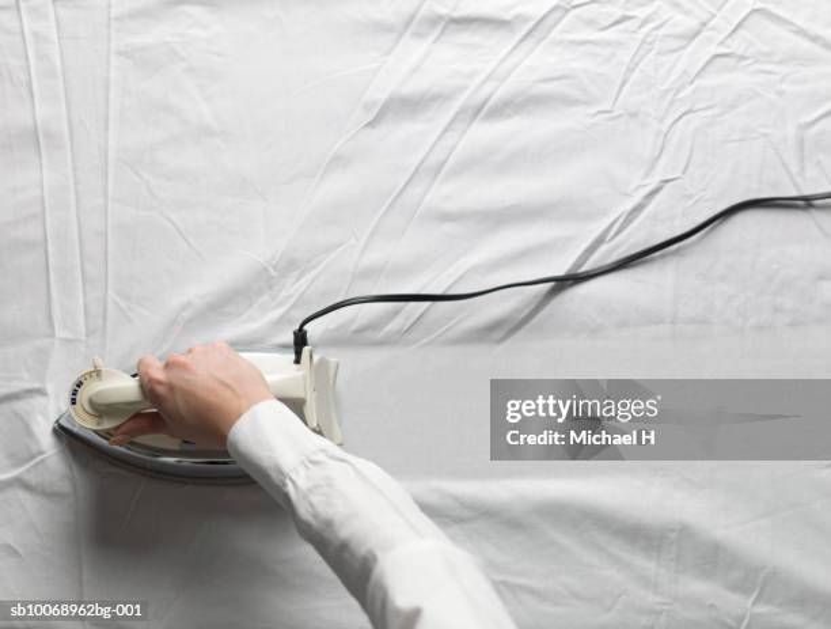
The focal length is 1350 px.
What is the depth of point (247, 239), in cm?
137.6
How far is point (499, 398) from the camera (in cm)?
136.8
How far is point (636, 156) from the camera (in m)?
1.409
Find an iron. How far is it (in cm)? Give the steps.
Position in the image: (182, 455)
Opposite edges: (60, 431), (331, 398)
Size in pixels = √((331 - 60)² + (431 - 398)²) = 273 px
True size ≈ 26.0 cm
Distance from the camera = focal length · true size / size in pixels = 1350 · 26.0 / 273 = 128.6 cm
